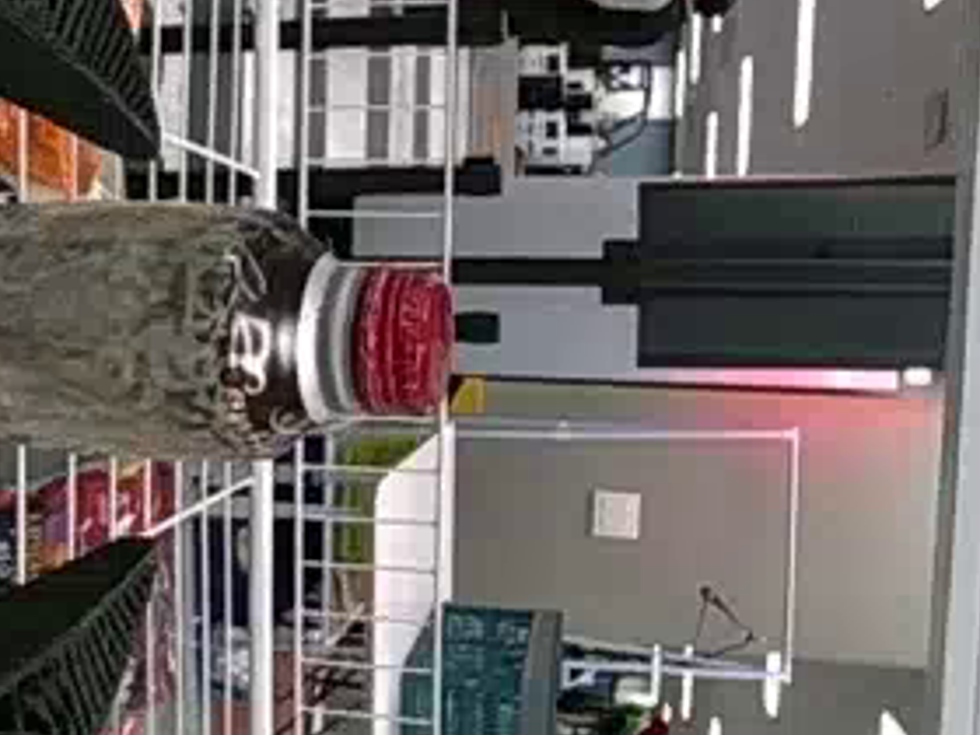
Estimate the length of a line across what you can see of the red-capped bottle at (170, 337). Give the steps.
True span: about 5.9 cm
Edges: (162, 456), (180, 205)
Span in the image = sqrt((180 - 162)^2 + (456 - 205)^2) = 252 px
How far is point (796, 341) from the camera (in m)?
1.311
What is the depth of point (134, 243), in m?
0.170
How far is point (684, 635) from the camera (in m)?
2.010
